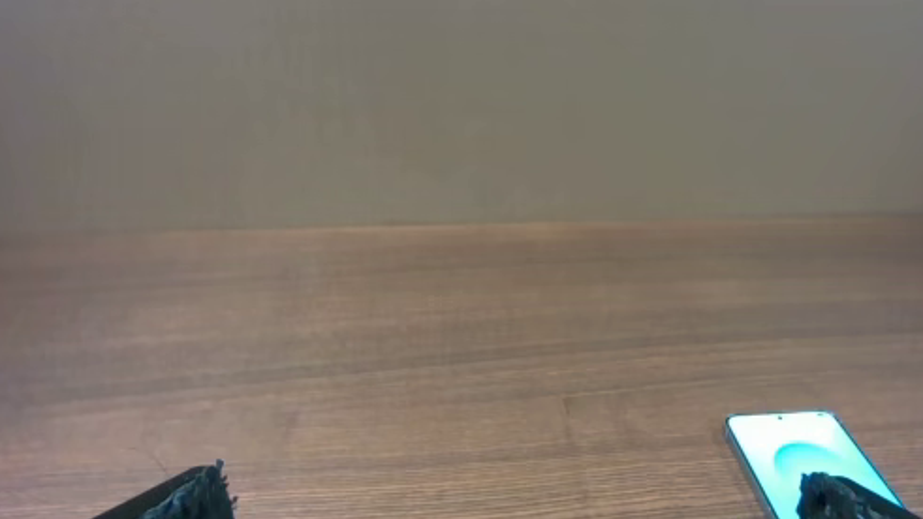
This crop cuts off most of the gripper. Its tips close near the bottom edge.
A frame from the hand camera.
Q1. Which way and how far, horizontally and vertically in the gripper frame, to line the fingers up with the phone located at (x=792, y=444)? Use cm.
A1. Go 15cm to the right and 16cm down.

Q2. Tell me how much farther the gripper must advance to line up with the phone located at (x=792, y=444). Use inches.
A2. Approximately 8in.

